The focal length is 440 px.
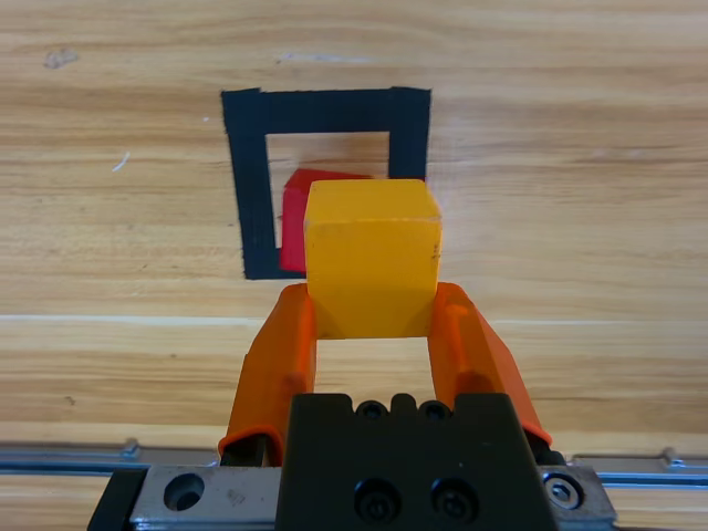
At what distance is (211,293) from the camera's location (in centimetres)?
26.2

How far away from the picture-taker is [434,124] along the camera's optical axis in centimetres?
21.5

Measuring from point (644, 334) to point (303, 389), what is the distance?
251mm

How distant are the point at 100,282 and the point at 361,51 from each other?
7.91 inches

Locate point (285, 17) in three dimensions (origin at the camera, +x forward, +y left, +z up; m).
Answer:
(0.196, 0.031, 0.117)

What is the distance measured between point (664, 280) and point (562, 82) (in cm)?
13.2

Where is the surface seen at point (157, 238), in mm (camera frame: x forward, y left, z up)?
(247, 112, 21)

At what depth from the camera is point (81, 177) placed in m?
0.233

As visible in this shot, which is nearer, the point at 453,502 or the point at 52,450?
the point at 453,502

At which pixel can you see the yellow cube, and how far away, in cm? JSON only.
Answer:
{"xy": [372, 257], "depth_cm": 12.9}

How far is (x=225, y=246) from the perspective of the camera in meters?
0.248

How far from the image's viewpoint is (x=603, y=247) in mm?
240

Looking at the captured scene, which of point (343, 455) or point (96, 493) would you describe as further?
point (96, 493)

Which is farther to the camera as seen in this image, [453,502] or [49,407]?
[49,407]

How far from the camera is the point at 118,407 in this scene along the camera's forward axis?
306mm

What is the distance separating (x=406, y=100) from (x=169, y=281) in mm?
170

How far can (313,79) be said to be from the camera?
0.680 ft

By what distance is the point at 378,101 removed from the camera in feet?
0.691
